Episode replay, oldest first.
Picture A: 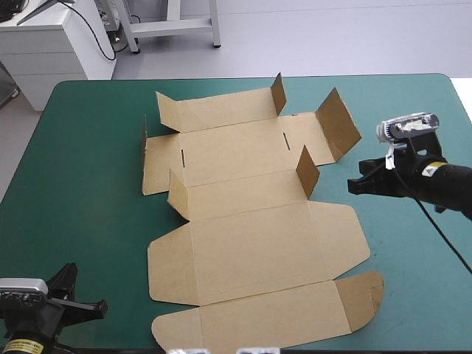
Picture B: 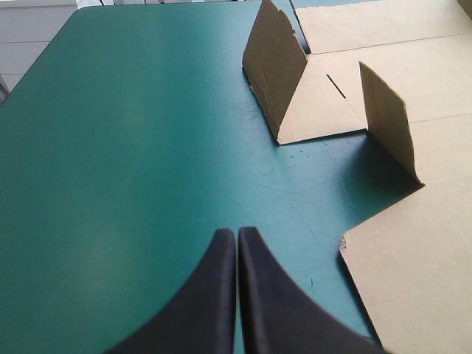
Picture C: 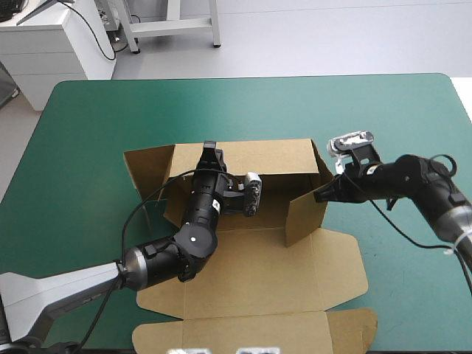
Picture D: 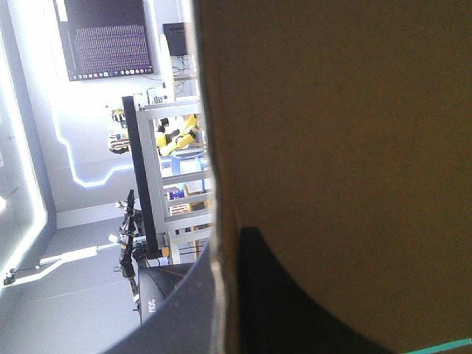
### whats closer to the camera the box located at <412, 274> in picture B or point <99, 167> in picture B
box located at <412, 274> in picture B

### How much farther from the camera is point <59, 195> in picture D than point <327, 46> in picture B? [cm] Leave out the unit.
434.7

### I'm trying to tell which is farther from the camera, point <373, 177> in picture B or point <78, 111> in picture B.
point <78, 111> in picture B

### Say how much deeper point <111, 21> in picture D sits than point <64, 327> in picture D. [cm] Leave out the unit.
121.8

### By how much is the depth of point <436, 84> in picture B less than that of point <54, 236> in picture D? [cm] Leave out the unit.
435.4

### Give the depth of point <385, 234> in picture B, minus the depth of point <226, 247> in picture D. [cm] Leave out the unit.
20.6

